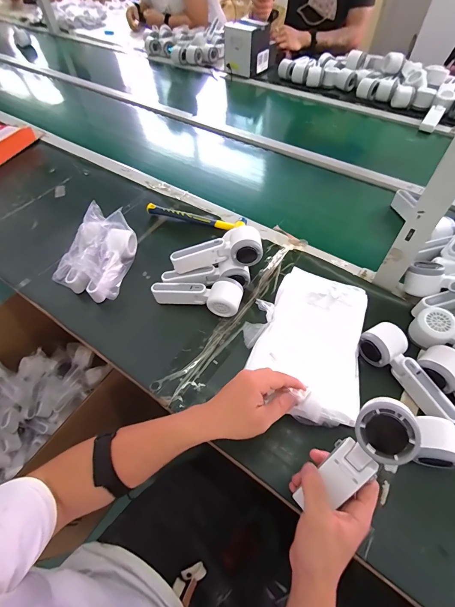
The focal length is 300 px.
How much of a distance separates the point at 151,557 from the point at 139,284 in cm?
47.2

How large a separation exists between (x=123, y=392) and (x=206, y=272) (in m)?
0.334

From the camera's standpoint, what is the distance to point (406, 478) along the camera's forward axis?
0.414 m

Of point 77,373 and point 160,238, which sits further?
point 77,373

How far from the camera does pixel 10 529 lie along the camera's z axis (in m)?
0.283

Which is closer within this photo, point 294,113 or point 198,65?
point 198,65

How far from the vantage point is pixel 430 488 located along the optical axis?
1.330 feet

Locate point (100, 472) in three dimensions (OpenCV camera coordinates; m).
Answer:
(-0.149, 0.197, 0.353)

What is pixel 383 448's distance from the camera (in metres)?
0.299

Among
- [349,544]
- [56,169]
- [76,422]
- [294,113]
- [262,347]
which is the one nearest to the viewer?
[349,544]

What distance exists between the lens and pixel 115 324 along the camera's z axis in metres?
0.645

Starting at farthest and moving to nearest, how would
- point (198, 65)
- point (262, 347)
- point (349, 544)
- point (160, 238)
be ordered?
1. point (198, 65)
2. point (160, 238)
3. point (262, 347)
4. point (349, 544)

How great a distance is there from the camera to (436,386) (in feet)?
1.443

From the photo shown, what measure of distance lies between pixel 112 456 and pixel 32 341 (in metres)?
0.701

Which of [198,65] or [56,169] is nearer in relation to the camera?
[56,169]

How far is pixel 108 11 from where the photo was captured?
167.0 centimetres

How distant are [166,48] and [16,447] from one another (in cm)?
157.2

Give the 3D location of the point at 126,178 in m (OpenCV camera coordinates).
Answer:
(-0.277, -0.345, 0.829)

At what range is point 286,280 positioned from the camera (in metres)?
0.539

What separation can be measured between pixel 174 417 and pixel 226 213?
522 millimetres

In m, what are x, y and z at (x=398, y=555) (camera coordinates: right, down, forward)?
(0.214, 0.316, 0.378)

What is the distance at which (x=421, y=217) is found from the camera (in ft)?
1.463

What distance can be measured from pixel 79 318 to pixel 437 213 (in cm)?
64.8
